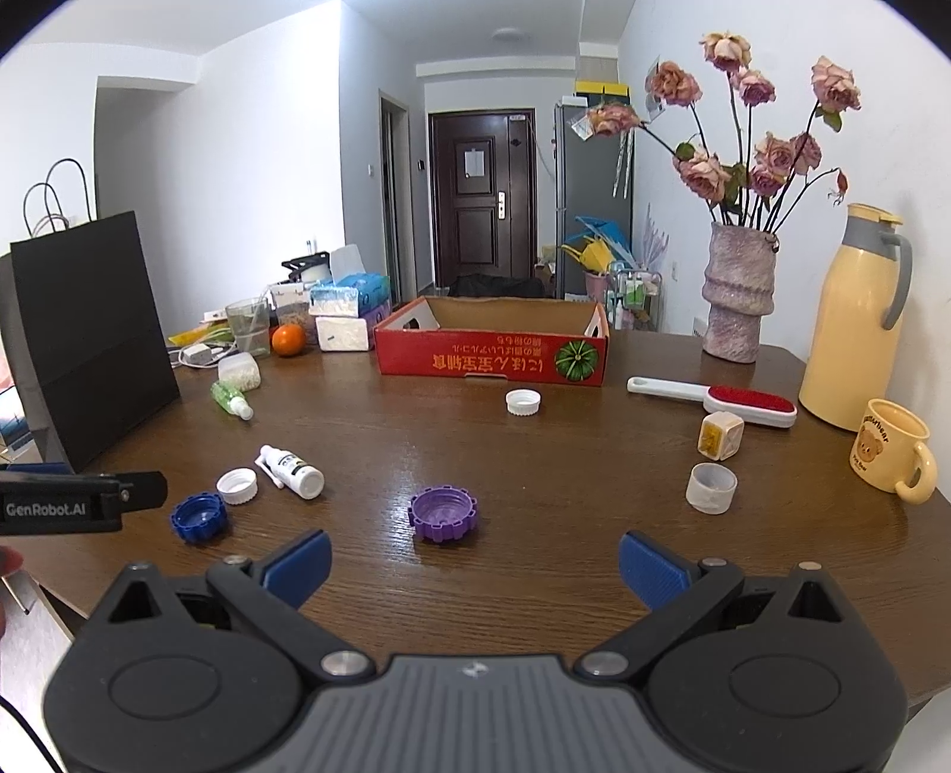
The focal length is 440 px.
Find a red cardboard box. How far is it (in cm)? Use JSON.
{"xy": [546, 342], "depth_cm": 56.7}
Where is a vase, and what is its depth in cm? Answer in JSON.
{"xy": [741, 269], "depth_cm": 59.9}
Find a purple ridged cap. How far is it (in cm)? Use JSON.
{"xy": [444, 511], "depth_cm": 35.3}
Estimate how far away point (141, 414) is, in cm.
53.8
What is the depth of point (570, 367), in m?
0.579
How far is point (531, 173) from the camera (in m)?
4.216
